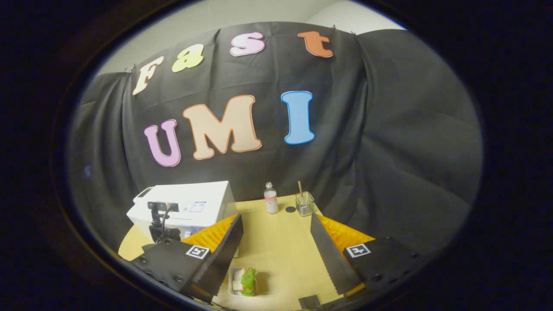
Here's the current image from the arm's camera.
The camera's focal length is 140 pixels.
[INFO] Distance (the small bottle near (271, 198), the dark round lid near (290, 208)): 152 mm
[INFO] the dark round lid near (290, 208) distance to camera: 695 mm
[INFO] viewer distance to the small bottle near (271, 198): 631 mm
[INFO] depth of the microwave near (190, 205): 377 mm
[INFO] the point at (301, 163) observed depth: 745 mm
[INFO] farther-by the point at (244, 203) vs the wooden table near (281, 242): 292 mm
